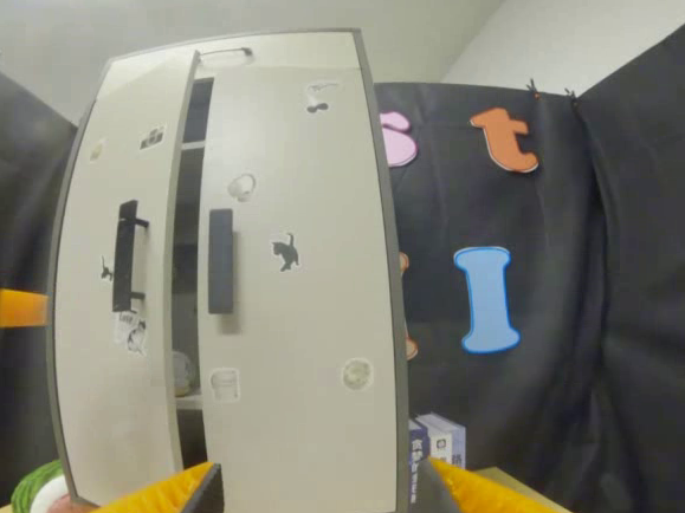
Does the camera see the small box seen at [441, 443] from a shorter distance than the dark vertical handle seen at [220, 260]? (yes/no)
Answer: no
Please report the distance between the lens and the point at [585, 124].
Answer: Estimated at 107.2cm.
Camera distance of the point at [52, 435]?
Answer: Depth: 58.2cm.
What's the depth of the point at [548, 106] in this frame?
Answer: The depth is 110.6cm.
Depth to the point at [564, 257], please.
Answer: Depth: 98.4cm.
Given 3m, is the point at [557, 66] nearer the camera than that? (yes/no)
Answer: yes
